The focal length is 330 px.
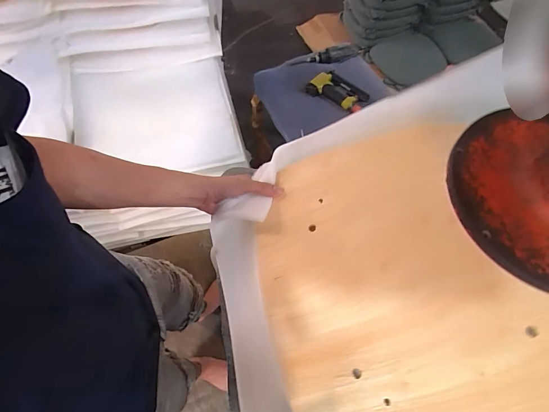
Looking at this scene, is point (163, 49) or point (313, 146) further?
point (163, 49)

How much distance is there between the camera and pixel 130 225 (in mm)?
1397

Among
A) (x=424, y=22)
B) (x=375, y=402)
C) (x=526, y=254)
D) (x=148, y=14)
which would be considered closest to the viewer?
(x=526, y=254)

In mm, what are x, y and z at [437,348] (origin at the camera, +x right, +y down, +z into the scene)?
(191, 166, 385)

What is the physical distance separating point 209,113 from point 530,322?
41.98 inches

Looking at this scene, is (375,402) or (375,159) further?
(375,159)

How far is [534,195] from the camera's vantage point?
0.219 meters

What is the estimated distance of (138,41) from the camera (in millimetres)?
1224

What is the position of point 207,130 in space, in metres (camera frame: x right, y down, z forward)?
(-0.238, -0.266, 1.164)

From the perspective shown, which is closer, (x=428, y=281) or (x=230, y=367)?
(x=428, y=281)

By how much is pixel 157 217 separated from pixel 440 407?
4.103 feet

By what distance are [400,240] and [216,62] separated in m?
1.098

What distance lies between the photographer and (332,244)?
46.6 cm

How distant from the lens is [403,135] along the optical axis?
1.574 ft

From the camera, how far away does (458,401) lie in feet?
1.183

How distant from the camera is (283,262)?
0.482 meters

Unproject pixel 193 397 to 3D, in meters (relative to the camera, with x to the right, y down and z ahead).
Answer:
(-0.299, 0.709, 1.217)

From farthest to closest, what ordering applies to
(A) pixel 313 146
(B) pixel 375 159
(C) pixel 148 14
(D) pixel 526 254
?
(C) pixel 148 14 → (A) pixel 313 146 → (B) pixel 375 159 → (D) pixel 526 254

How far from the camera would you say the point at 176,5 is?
1141 millimetres

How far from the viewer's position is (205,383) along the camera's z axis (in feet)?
4.053

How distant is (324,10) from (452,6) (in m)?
0.899

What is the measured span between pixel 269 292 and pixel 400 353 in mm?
187

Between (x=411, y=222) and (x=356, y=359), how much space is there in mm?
191
